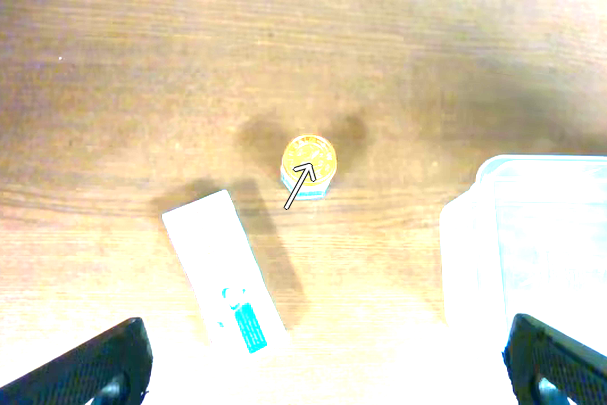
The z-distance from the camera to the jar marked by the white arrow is 271 millimetres.
